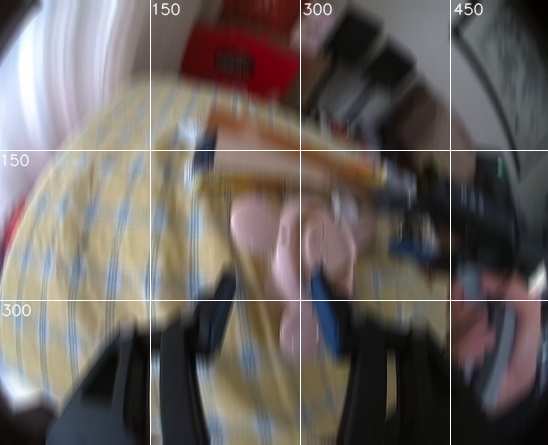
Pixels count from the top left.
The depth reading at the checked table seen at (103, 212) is 117 millimetres.
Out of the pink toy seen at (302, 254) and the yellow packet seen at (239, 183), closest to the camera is the pink toy.
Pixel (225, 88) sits 492 millimetres from the camera.
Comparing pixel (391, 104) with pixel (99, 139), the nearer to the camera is pixel (99, 139).
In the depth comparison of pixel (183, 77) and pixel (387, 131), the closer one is pixel (183, 77).
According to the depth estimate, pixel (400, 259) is 243 millimetres from the camera.
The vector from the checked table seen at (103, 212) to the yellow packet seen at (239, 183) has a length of 115 millimetres.
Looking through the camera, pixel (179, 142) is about 182 millimetres away.
